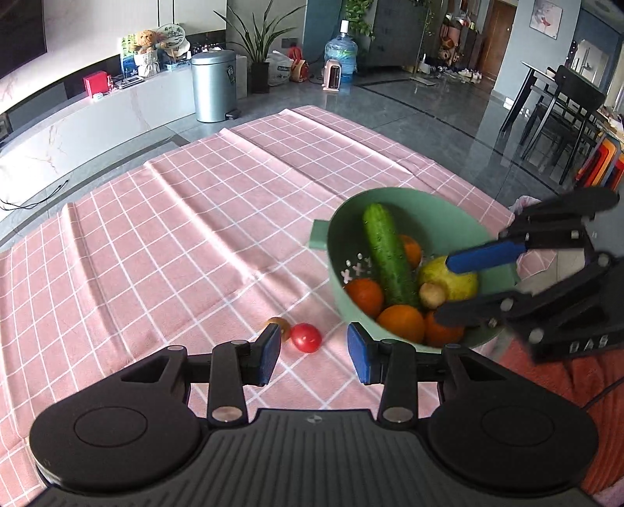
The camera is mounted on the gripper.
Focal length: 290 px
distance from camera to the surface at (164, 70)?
I'd estimate 50.5 in.
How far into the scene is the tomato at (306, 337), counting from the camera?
10.0 in from the camera.
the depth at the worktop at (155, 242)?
About 13.2 in.
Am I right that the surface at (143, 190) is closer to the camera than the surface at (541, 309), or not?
no
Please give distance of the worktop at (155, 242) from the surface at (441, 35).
It's about 209.3 in.
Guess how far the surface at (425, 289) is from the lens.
Looks like 10.4 in.
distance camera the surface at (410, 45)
The depth is 100.1 in.
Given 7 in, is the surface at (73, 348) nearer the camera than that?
no
